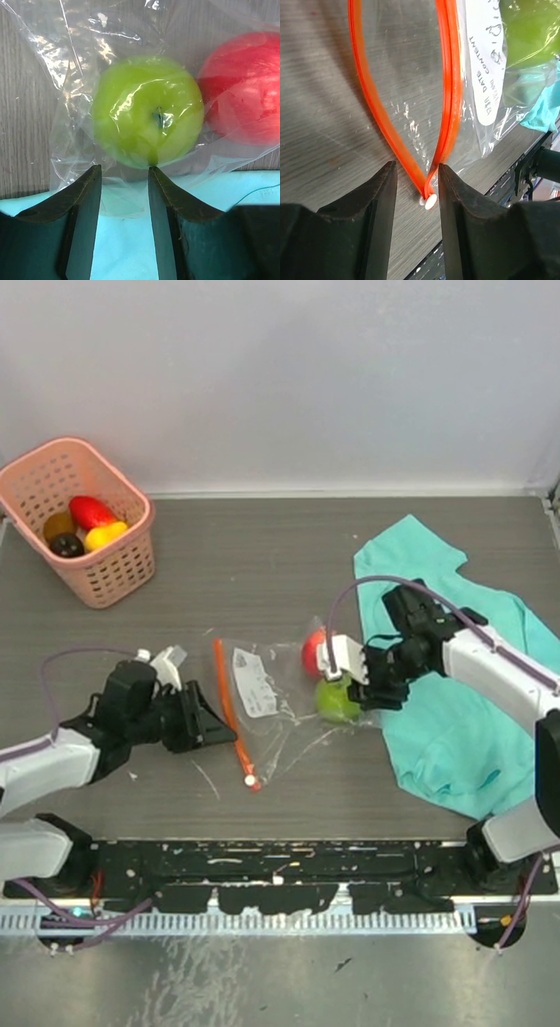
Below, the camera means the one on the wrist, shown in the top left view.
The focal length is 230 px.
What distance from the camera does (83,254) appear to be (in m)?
0.090

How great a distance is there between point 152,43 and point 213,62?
0.190 ft

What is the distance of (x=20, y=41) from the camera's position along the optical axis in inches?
6.74

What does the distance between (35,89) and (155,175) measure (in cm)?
12.5

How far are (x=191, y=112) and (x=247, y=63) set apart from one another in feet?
0.139

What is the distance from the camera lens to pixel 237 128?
5.71 inches

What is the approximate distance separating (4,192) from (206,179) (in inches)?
7.37

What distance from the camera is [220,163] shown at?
0.222 metres

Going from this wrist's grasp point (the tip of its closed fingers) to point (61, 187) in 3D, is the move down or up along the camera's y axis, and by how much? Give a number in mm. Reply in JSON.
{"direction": "down", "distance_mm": 23}

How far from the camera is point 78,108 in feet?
0.623

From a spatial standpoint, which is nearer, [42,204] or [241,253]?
[241,253]

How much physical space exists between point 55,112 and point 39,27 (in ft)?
0.217

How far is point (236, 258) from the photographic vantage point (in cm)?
3.8

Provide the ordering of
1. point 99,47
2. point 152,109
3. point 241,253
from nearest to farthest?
point 241,253, point 152,109, point 99,47

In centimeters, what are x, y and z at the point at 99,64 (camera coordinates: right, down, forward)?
(-3.3, -6.1, 18.4)

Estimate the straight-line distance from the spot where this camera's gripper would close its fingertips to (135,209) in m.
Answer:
0.079

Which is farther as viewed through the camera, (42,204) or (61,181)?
(61,181)

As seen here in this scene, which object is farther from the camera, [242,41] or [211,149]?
[211,149]

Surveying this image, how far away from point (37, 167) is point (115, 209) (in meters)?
0.080

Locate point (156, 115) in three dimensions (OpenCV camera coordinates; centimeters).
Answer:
(0.9, -1.4, 13.2)

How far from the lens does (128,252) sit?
22.4 centimetres

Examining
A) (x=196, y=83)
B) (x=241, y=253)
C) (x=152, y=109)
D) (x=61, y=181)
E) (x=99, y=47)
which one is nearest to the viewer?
(x=241, y=253)

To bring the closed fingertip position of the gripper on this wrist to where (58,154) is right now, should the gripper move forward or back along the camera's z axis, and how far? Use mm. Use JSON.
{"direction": "forward", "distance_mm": 47}

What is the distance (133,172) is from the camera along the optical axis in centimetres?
21.1

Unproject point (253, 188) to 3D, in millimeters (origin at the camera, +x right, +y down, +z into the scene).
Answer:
(111, 47, 229)

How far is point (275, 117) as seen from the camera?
13.5 cm

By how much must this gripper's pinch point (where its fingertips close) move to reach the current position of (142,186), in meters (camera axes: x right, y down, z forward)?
(0.013, 0.023, 0.064)
